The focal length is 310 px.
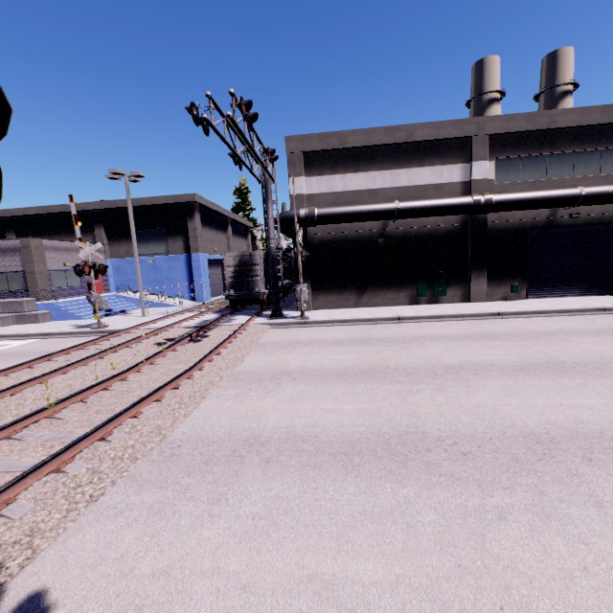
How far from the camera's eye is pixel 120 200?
30562 millimetres

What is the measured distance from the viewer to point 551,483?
427 cm

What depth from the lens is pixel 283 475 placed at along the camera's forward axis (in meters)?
4.77

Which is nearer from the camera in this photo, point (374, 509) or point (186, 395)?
point (374, 509)

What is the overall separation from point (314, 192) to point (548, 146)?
45.8ft

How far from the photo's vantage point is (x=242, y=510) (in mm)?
4133

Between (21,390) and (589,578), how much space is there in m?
12.4

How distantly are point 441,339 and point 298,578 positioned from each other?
10.6 metres

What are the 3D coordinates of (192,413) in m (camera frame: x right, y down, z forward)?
(-2.64, 2.47, 7.08)

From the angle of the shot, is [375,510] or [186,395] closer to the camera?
[375,510]

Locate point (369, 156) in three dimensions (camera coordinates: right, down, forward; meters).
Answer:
(3.87, -9.25, 18.92)

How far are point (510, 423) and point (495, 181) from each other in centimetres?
1788

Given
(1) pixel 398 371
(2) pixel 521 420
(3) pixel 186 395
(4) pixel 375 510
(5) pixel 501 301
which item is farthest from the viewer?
(5) pixel 501 301

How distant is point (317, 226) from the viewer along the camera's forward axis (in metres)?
19.7

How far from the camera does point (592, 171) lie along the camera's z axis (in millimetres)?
18156

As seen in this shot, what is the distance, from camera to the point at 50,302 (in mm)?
23344

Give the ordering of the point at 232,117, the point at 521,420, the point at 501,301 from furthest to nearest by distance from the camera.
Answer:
1. the point at 501,301
2. the point at 232,117
3. the point at 521,420

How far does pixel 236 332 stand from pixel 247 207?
4490cm

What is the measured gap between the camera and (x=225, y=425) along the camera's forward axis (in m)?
6.41

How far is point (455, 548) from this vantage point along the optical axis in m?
3.41

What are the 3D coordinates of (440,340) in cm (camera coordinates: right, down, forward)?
(524, 133, 1202)

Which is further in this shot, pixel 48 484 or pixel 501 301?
pixel 501 301

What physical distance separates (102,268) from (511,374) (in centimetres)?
2099
